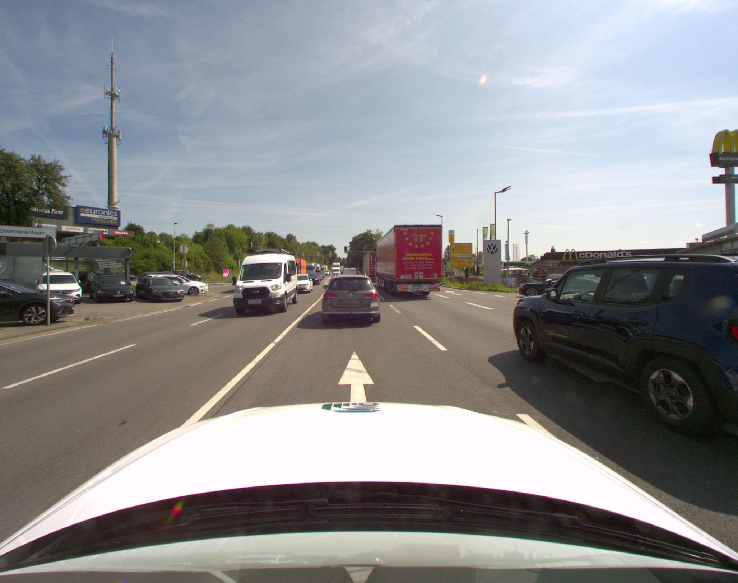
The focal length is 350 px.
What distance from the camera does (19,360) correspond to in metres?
6.46

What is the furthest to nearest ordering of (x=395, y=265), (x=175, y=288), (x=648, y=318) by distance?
(x=175, y=288), (x=395, y=265), (x=648, y=318)

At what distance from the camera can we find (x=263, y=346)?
7.22 m

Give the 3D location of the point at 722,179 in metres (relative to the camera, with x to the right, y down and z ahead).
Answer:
(30.01, -9.54, 31.45)

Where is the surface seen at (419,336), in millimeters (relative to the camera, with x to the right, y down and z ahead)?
(1143, 1011, 8249)

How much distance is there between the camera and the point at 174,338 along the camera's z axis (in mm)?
8818

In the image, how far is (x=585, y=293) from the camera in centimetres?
503

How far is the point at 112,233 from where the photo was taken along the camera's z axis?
61.2 m

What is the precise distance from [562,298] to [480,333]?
3.65 m

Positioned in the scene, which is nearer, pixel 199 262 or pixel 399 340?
pixel 399 340

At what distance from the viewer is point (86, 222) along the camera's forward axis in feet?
194

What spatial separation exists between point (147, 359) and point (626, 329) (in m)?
7.46

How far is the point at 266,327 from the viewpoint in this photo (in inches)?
385

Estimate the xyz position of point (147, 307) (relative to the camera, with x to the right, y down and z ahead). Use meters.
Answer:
(-11.84, 0.81, 17.85)

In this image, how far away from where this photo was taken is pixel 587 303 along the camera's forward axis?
4.68 m

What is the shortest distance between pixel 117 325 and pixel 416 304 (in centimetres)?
1160

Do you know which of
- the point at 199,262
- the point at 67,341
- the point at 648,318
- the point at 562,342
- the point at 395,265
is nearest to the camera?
the point at 648,318

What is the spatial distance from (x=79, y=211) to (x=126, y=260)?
50.9m

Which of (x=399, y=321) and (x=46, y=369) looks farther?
(x=399, y=321)

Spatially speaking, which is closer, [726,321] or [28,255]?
[726,321]

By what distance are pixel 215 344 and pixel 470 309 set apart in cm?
950

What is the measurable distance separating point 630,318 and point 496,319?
7.07m

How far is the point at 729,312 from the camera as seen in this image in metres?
3.06
